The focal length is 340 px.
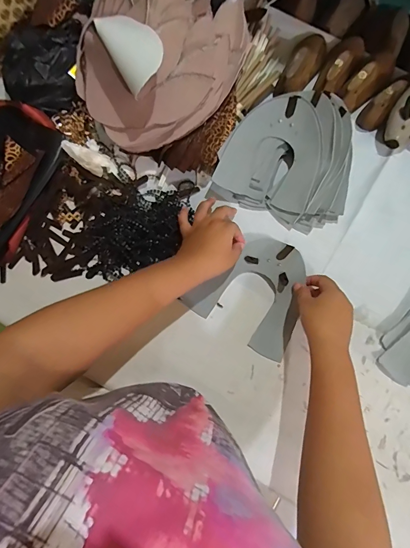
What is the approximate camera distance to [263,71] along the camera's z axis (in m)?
0.573

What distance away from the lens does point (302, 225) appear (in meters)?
0.523

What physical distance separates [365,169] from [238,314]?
0.312 meters

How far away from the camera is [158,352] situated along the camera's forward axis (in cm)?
47.4

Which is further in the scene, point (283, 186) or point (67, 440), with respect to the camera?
point (283, 186)

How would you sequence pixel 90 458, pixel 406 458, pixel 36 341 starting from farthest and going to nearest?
pixel 406 458 > pixel 36 341 > pixel 90 458

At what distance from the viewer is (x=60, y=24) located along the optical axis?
20.18 inches

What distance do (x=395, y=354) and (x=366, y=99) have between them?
407 millimetres

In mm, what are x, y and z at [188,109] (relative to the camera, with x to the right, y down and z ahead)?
(-23, -223, 468)

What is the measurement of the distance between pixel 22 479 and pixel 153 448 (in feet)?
0.278

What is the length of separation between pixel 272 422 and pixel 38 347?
0.318m

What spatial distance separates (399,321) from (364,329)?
0.051m

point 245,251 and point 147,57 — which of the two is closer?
point 147,57

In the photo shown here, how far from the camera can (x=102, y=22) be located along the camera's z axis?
1.373 ft

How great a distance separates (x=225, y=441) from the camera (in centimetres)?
30.0

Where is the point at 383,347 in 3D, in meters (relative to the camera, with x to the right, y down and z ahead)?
(0.253, 0.103, 0.487)

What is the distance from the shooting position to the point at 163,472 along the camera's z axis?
0.664 ft

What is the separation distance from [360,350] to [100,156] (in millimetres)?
475

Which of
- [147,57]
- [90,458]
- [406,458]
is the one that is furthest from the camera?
[406,458]

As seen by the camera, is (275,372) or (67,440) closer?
(67,440)

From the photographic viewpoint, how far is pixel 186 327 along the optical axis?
0.487 metres

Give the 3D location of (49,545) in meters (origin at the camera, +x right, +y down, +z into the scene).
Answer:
(-0.066, 0.116, 0.147)

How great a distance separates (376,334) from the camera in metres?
0.493
